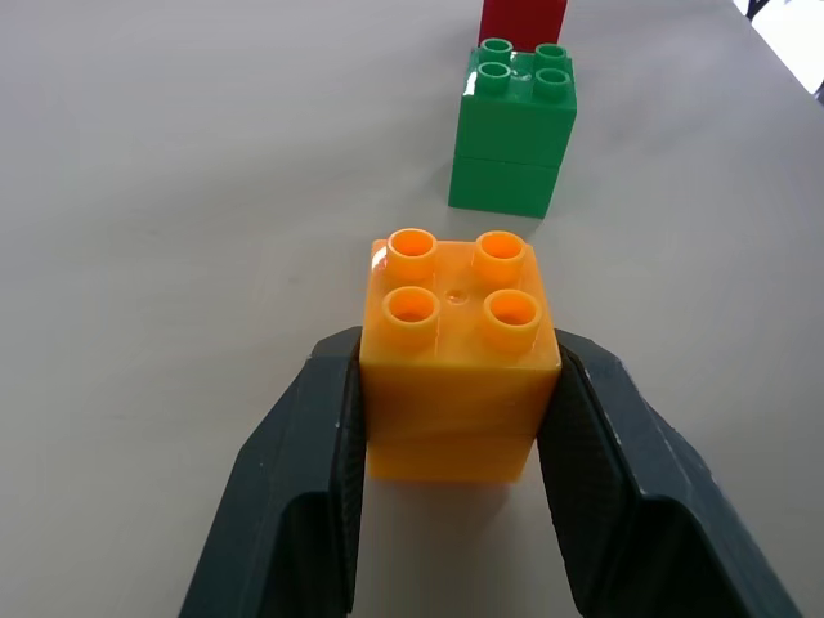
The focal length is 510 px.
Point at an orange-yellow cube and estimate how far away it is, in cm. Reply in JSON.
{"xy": [457, 374], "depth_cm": 7.7}
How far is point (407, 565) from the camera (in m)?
0.084
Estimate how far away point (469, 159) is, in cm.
14.9
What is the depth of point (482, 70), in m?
0.137
